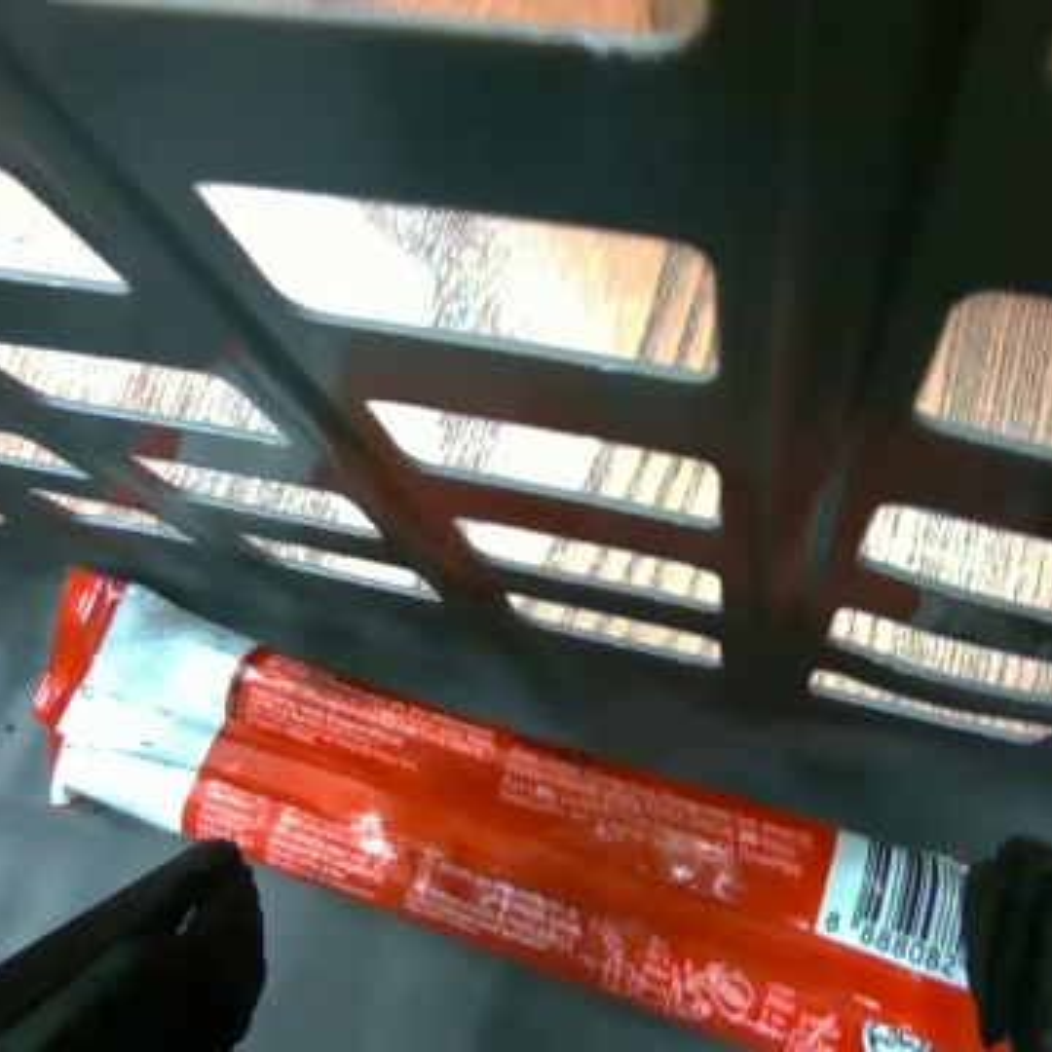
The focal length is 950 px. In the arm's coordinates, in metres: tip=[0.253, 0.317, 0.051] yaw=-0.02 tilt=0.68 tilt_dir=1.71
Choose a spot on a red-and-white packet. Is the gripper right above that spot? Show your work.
Red-and-white packet: at (743, 919)
Spot straight below the gripper: (651, 838)
Gap right in the picture ≈ 0.011 m
Gap up in the picture ≈ -0.010 m
Picture right, in the arm's axes = (cos(yaw), sin(yaw)) = (cos(-0.02), sin(-0.02)) = (1.000, -0.020)
Picture up, in the arm's axes = (-sin(yaw), cos(yaw)) = (0.020, 1.000)
Move = gap right × picture right + gap up × picture up = 0.011 × (1.000, -0.020) + (-0.010) × (0.020, 1.000) = (0.011, -0.010) m
New position = tip + move = (0.253, 0.317) + (0.011, -0.010) = (0.264, 0.307) m
Distance to move = √(0.011² + (-0.010)²) = 0.015 m
Lined up (within 0.02 m)? 0.015 < 0.02, so yes
